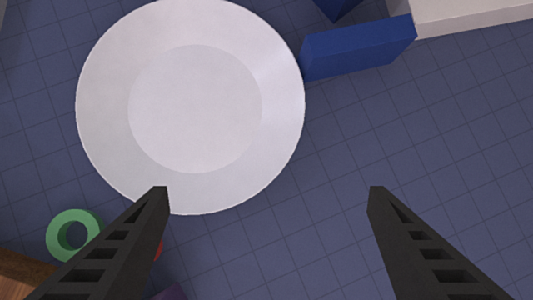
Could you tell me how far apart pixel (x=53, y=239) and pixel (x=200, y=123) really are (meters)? 0.202
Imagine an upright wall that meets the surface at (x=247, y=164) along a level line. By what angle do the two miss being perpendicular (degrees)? 31
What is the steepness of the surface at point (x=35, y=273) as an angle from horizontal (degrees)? 90
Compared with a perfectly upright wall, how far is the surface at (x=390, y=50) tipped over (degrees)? 0
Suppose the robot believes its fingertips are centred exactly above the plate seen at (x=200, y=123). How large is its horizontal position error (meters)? 0.139
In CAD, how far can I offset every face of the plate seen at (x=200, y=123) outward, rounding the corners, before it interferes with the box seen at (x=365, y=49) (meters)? 0.006
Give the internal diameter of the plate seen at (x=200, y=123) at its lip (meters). 0.254
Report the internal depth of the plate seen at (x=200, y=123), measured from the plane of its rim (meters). 0.029
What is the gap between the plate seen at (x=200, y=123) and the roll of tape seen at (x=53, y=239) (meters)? 0.041
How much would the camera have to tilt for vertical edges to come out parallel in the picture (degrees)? 80
